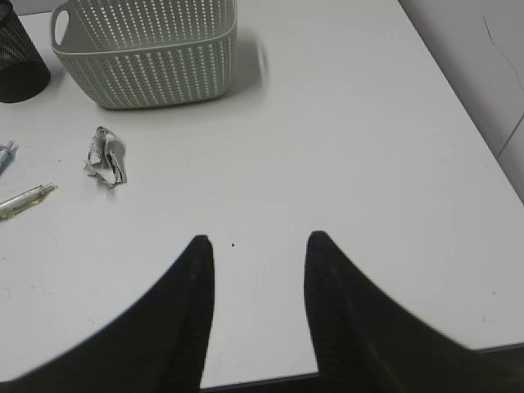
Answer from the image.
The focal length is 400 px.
The paper at [104, 164] lies roughly 36.0 cm from the fingertips.
Measured left/right from the fingertips, the basket at [135, 53] sits 12.2 cm to the left.
By my estimate, the basket at [135, 53] is 41.8 cm from the camera.
